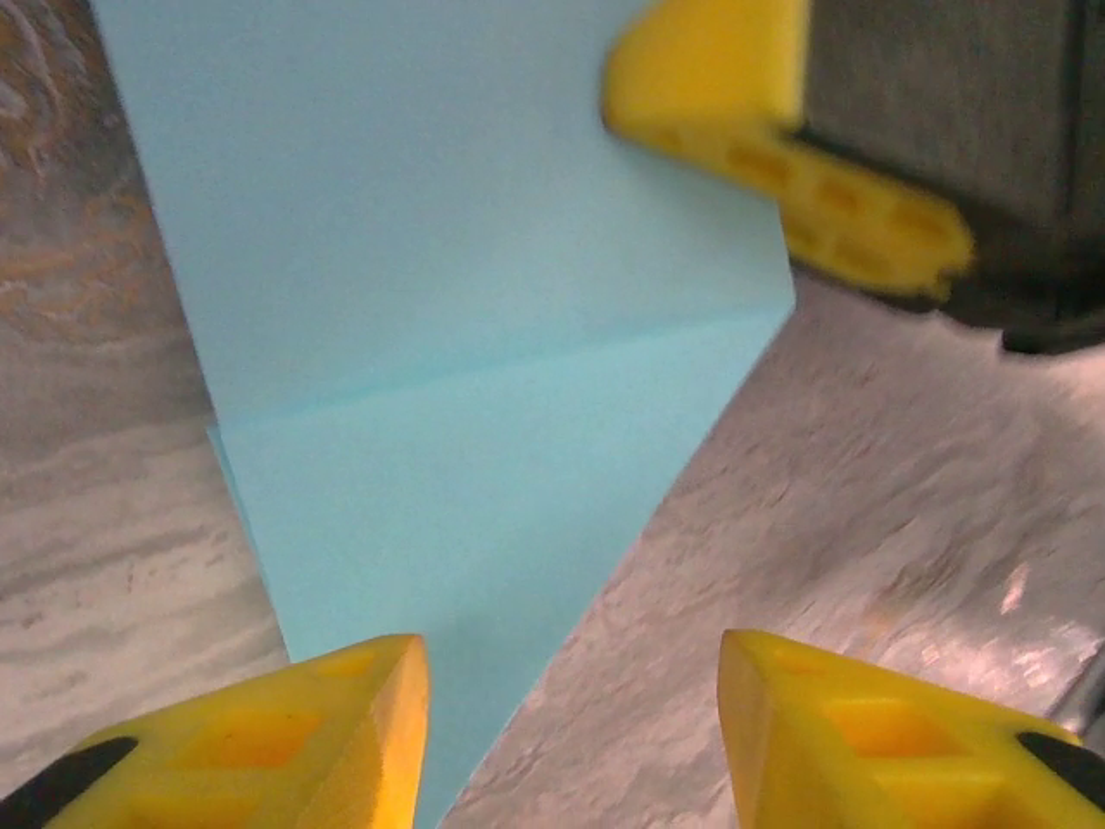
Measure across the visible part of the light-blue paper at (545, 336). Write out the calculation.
Actual span ≈ 9.9 cm
Edges: (216, 427), (790, 269)
Span in pixels = √((790 - 216)² + (427 - 269)²) = 595 px
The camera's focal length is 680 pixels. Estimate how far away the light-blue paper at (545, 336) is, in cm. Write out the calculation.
Distance from the camera = focal length × actual span / span in pixels = 680 × 9.9 / 595 = 11.3 cm
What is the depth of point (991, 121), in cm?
8.3
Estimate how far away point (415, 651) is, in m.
0.087
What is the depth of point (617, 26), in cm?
11.3
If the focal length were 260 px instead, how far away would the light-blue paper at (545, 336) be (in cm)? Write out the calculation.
Distance from the camera = focal length × actual span / span in pixels = 260 × 9.9 / 595 = 4.3 cm
